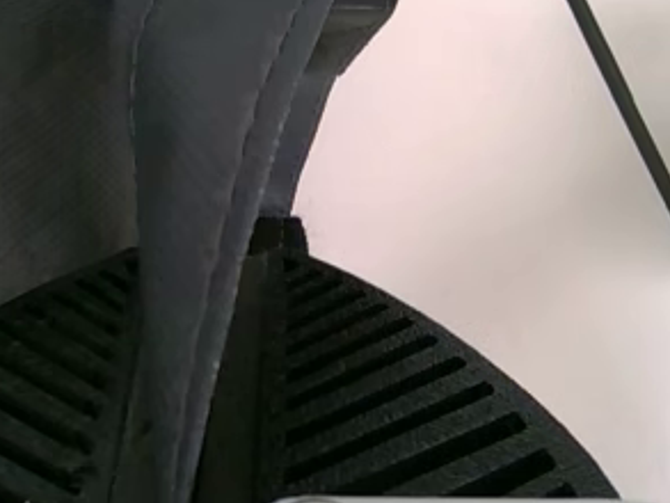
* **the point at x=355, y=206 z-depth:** 434 mm
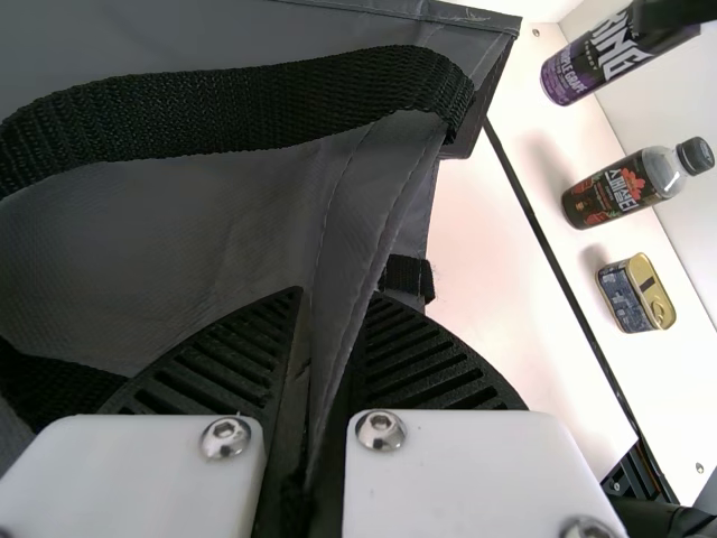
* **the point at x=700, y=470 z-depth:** 570 mm
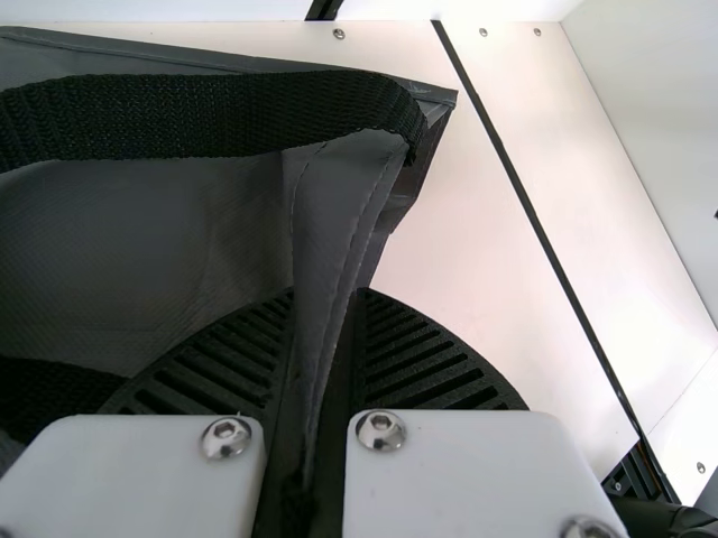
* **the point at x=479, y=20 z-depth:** 626 mm
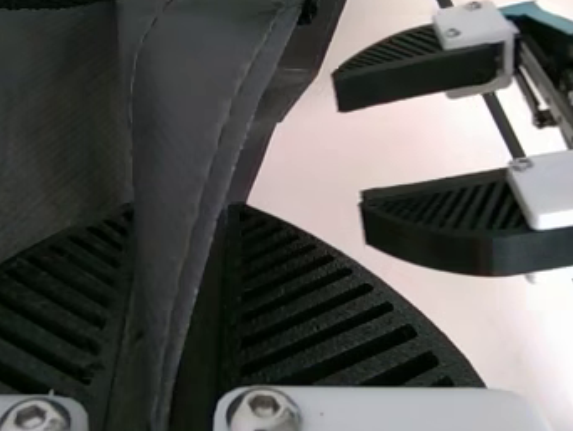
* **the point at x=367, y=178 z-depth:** 467 mm
